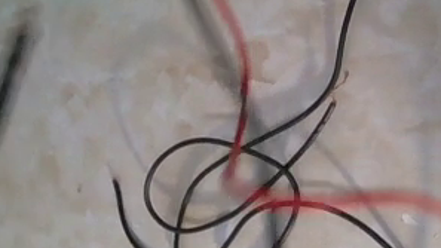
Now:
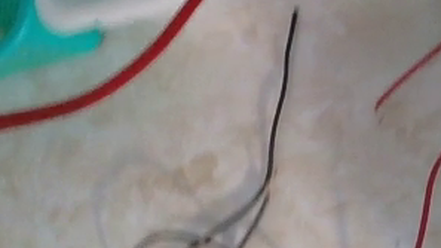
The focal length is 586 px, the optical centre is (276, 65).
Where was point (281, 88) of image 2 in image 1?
out of view
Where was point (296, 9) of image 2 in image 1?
out of view
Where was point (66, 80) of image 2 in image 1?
out of view
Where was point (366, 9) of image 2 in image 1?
out of view
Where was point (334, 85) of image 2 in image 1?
out of view
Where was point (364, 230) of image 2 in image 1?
out of view
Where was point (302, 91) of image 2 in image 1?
out of view
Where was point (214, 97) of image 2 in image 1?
out of view
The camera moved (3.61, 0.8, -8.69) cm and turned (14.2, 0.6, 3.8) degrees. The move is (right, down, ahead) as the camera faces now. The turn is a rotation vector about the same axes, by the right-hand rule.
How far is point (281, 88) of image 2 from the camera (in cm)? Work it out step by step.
Same point in image 1: out of view, so can't triangulate
Depth: about 40.7 cm
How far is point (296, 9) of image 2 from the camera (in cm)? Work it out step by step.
Same point in image 1: out of view, so can't triangulate
Depth: about 41.7 cm
